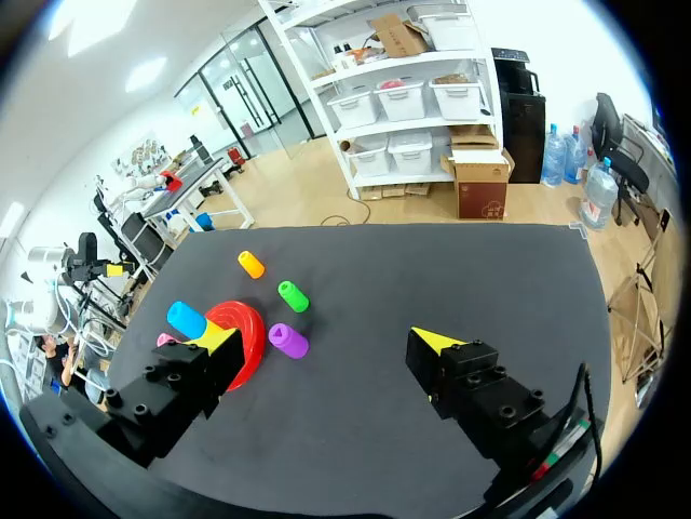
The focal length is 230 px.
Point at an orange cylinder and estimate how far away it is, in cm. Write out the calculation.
Pixel: (248, 262)
Opposite edges: (240, 254), (262, 275)
Apparent size = √((262 - 240)² + (275 - 254)²) = 30 px
True size ≈ 6.1 cm
Depth = focal length × true size / apparent size = 230 × 6.1 / 30 = 46.8 cm
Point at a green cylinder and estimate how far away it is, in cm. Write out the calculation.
Pixel: (292, 294)
Opposite edges: (280, 283), (306, 309)
Apparent size = √((306 - 280)² + (309 - 283)²) = 37 px
True size ≈ 5.8 cm
Depth = focal length × true size / apparent size = 230 × 5.8 / 37 = 36.1 cm
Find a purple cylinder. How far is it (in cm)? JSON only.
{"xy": [284, 337], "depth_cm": 27.0}
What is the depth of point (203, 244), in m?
0.659
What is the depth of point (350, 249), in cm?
40.5
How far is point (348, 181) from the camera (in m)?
1.760
